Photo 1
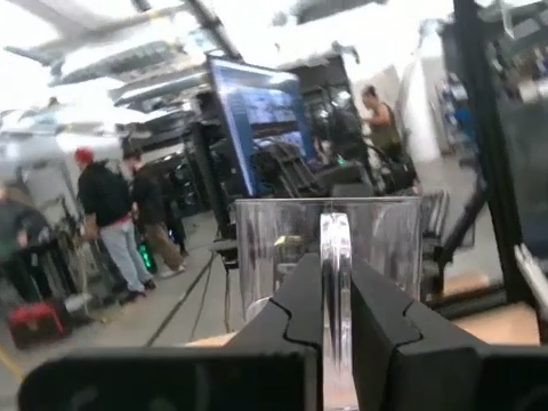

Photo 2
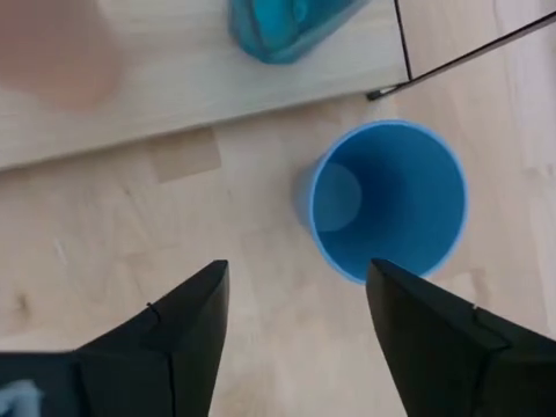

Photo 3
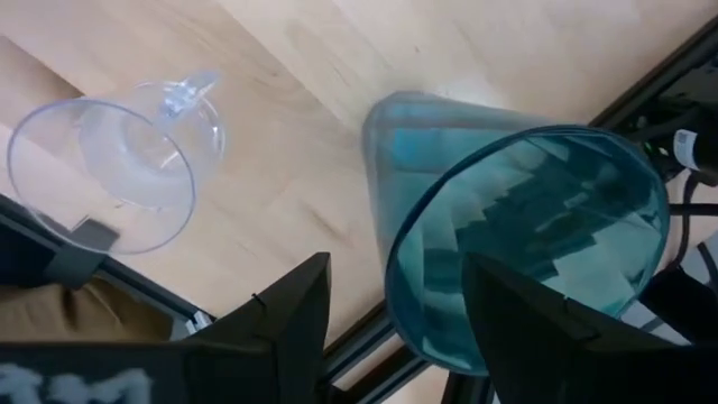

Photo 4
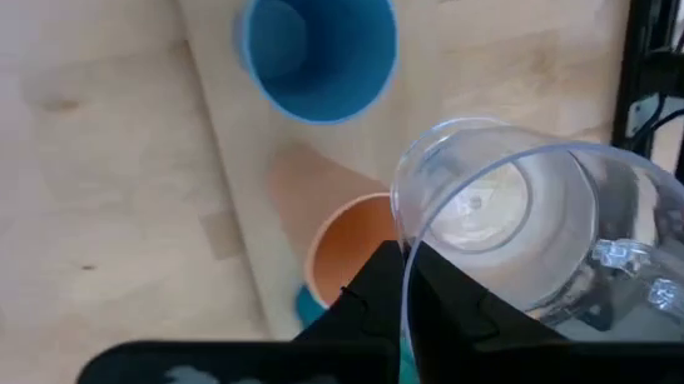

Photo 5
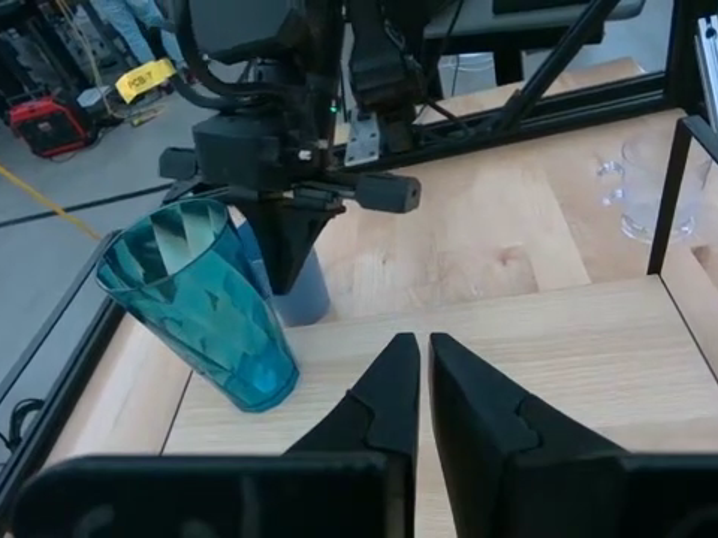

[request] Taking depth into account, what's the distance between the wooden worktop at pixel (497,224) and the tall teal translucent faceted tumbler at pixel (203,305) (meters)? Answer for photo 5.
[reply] 0.35
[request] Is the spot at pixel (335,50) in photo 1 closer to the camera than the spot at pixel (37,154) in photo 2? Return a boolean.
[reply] False
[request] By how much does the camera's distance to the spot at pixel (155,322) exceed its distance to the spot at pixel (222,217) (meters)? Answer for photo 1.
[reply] 2.39
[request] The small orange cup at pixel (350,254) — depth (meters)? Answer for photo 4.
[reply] 0.28
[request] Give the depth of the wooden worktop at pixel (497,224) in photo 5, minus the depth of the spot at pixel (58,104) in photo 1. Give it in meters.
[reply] -4.45
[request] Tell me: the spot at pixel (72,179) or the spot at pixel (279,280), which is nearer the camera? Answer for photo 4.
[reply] spot at pixel (72,179)
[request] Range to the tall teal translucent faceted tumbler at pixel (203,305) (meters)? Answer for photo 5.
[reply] 0.30
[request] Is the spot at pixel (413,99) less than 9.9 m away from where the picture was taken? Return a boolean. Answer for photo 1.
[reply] True
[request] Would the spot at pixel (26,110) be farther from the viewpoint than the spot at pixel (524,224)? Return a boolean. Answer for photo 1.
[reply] True
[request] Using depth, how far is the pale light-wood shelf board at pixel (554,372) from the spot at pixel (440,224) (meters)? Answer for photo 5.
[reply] 0.26
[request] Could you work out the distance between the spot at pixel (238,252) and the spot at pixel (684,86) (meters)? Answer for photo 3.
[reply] 0.33
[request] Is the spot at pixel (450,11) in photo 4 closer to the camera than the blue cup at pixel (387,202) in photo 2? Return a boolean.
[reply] False
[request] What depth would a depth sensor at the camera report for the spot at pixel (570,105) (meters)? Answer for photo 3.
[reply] 0.27
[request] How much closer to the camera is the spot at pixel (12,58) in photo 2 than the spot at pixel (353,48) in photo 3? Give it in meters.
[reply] 0.11
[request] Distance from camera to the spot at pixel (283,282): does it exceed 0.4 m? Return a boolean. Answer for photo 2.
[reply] False
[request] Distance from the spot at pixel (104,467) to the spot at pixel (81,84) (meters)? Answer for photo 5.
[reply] 4.99
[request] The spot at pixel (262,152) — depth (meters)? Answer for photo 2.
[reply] 0.28
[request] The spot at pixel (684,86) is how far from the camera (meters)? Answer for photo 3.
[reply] 0.24
